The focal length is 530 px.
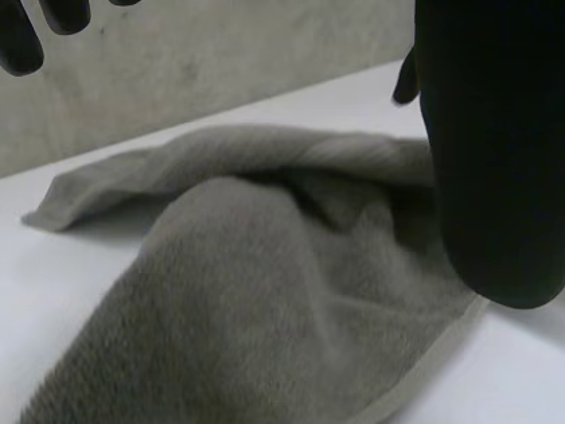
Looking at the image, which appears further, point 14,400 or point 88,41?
point 88,41

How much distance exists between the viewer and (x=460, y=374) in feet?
0.907

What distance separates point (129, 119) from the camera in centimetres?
72.4

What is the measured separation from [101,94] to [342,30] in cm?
42.1

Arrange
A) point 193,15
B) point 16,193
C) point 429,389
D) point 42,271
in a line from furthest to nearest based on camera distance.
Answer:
point 193,15 > point 16,193 > point 42,271 > point 429,389

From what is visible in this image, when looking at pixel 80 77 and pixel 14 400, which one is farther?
pixel 80 77

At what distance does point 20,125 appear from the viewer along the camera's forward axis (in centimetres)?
64.6

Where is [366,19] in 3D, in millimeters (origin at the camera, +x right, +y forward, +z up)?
(142, 908, 330)

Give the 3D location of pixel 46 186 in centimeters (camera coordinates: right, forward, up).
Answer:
(-27.9, 59.8, 3.0)

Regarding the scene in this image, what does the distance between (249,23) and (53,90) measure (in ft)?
1.008

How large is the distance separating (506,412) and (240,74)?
647 millimetres

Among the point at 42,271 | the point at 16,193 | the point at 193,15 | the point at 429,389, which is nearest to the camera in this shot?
the point at 429,389

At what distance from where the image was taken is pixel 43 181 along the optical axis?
2.020ft

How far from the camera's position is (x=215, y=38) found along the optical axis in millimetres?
761

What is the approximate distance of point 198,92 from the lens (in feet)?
2.530

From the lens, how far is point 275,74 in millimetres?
836

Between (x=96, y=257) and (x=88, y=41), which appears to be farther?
(x=88, y=41)

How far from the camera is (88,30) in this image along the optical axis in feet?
2.152

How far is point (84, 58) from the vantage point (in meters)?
0.664

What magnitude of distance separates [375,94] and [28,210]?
0.507m

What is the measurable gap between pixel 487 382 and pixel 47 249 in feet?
1.127

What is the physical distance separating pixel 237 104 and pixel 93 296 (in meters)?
0.513

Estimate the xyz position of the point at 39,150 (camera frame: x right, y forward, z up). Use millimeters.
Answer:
(-321, 668, 82)
